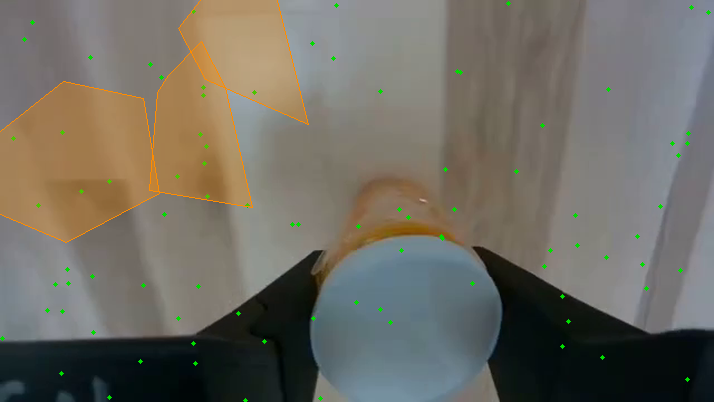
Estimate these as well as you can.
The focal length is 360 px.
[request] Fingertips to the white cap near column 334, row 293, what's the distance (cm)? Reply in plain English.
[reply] Something like 3.7cm.
